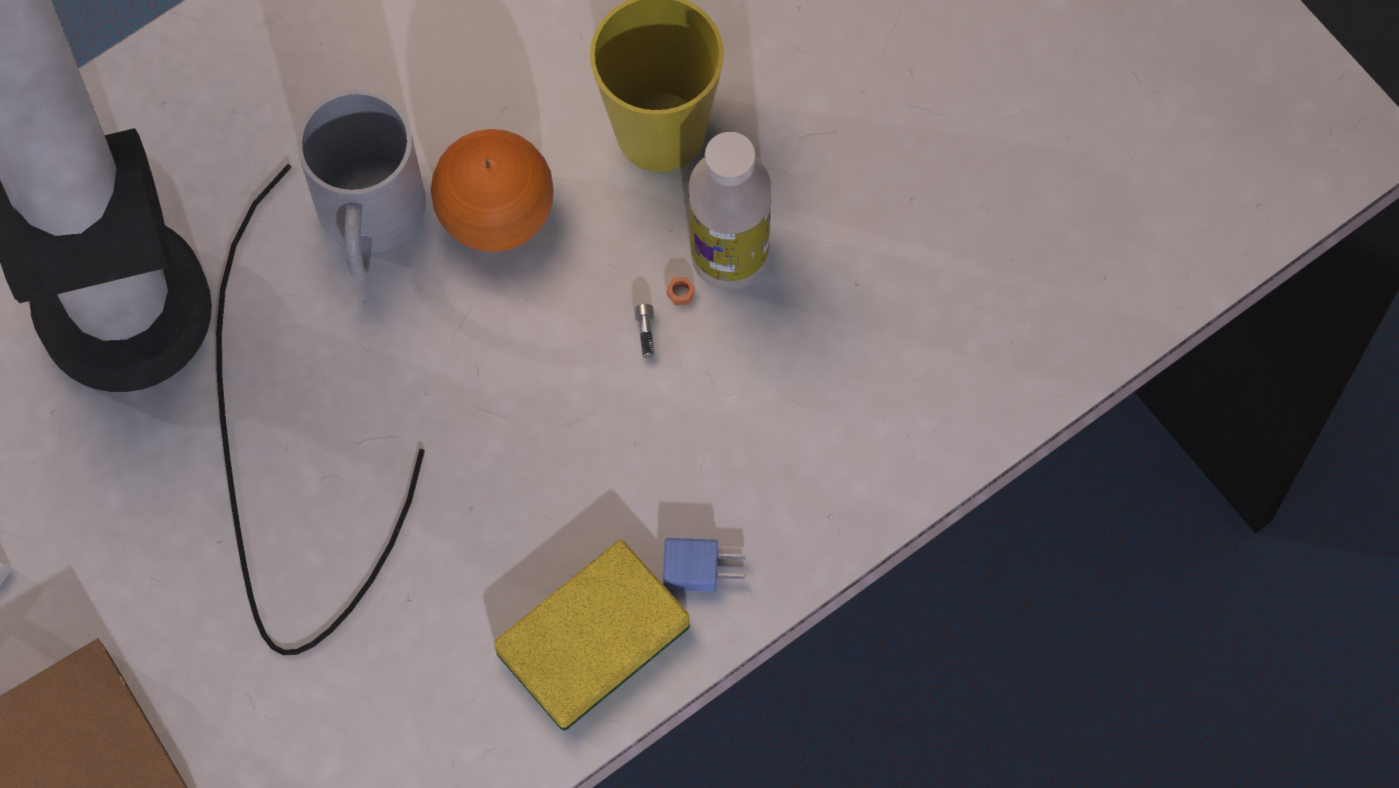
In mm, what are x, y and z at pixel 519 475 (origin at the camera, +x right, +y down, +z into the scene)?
(-114, 51, 1915)

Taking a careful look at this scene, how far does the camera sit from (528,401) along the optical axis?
1.932 meters

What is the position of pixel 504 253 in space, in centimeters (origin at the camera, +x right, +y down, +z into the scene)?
(-12.7, -9.1, 196.8)

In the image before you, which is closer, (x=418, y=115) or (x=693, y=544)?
(x=693, y=544)

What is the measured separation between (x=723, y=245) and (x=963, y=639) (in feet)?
2.927

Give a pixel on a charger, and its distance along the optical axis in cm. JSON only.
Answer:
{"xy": [695, 564], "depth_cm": 187.5}

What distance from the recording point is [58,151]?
170.2cm

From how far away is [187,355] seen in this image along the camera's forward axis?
1.931m

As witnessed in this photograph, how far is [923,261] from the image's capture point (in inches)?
77.29

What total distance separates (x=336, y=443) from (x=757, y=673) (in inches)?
33.16

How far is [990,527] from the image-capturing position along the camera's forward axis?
8.964ft

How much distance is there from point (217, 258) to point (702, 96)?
0.342 metres

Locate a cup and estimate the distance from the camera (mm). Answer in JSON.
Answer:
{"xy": [658, 75], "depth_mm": 1983}

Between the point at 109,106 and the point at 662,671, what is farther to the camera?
the point at 109,106

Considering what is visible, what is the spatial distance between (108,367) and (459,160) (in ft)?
0.840

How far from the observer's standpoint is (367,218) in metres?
1.917

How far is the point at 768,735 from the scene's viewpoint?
8.752 feet

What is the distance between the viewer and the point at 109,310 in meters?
1.866
